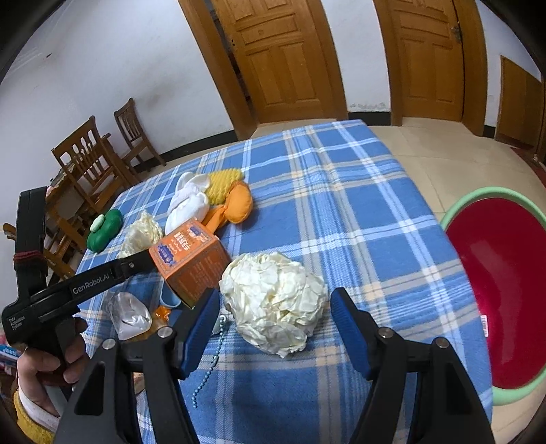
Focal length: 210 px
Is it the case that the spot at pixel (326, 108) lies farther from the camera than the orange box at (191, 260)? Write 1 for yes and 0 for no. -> 1
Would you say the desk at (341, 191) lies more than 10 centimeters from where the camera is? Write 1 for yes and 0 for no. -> 1
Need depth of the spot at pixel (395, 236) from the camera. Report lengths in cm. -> Roughly 14.6 centimeters.
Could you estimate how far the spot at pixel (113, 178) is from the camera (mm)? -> Roughly 1191 millimeters.
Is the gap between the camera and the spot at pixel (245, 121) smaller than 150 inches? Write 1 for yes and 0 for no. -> 1
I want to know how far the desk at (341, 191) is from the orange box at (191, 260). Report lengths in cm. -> Roughly 14.9 centimeters.
